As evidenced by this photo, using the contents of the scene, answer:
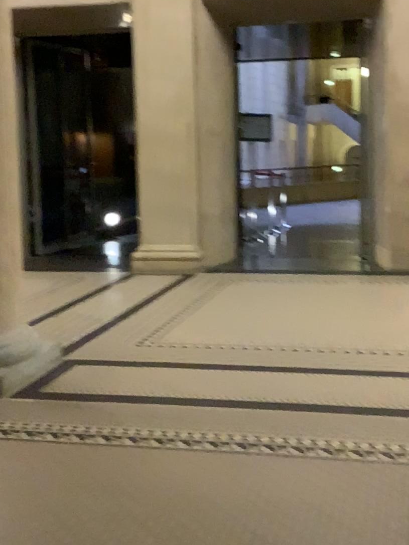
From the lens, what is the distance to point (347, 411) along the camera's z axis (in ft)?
12.9

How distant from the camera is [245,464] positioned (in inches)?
133

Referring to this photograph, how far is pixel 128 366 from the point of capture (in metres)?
4.76

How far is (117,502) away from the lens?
3076 millimetres

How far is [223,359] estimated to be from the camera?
4.86 meters

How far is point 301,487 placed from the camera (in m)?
3.13

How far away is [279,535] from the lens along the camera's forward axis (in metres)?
2.78

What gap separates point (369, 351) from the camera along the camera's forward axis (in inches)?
190
